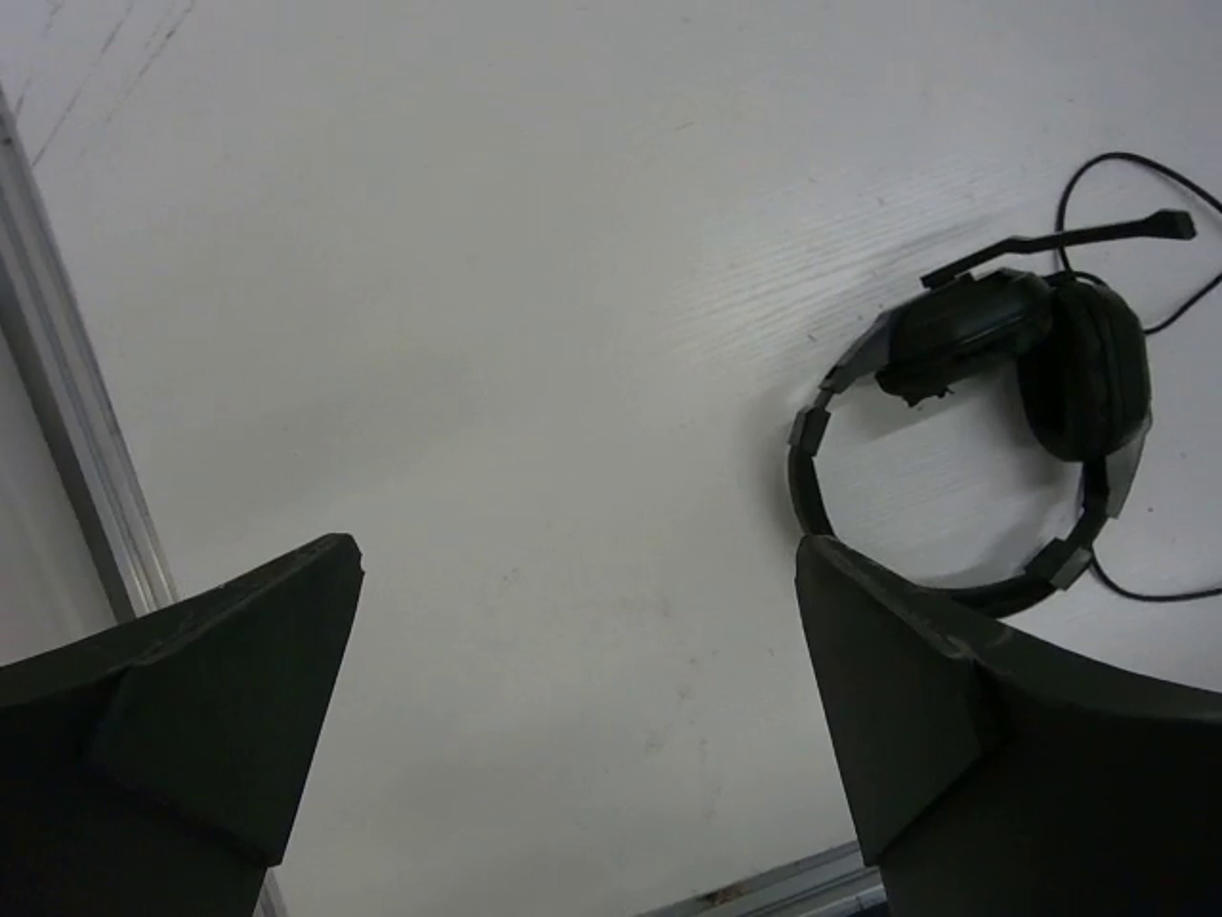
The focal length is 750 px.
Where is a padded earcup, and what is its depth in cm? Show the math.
Position in the image: (1083, 381)
Edge pixels: (1071, 281), (1094, 457)
Size in the image = sqrt((1094 - 1071)^2 + (457 - 281)^2) = 177 px
Physical size ≈ 8.9 cm
Depth = focal length * physical size / size in the image = 750 * 8.9 / 177 = 37.7 cm
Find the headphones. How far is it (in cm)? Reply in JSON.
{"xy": [1072, 339], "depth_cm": 36.1}
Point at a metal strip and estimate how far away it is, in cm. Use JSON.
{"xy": [41, 316], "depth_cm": 49.3}
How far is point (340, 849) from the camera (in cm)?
44.9
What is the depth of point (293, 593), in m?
0.121
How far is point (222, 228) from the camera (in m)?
0.465
